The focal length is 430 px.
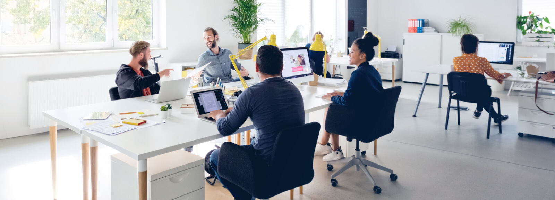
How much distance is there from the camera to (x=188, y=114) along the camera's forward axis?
2963 mm

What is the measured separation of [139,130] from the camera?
2.53 meters

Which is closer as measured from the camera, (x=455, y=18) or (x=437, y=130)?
(x=437, y=130)

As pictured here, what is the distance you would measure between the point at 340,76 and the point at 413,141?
10.9 ft

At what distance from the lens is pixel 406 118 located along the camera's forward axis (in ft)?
18.9

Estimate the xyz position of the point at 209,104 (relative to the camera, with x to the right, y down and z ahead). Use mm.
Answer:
(-457, 30, 2922)

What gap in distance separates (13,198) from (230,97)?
5.69 ft

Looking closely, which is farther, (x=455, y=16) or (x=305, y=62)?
(x=455, y=16)

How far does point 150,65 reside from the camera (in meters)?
5.73

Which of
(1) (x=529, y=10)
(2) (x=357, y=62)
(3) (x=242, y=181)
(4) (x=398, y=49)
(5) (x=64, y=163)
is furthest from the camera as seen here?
(4) (x=398, y=49)

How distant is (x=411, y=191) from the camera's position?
331 centimetres

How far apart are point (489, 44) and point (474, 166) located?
2453 mm

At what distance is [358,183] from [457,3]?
20.8ft

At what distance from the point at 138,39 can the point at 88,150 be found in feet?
10.5

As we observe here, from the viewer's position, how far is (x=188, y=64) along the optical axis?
576 cm

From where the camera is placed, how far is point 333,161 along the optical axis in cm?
378

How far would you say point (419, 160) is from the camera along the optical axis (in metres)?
4.05

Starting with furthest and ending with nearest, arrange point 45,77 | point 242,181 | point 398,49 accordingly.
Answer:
point 398,49
point 45,77
point 242,181

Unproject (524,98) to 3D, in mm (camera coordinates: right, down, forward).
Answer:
(2713, -19, 4754)

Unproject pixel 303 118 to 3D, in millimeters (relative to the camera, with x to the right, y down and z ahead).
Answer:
(144, 105, 2422)

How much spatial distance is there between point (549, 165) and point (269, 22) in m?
4.95

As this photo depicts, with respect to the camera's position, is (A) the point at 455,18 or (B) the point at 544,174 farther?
(A) the point at 455,18

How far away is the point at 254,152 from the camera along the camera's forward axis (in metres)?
2.35
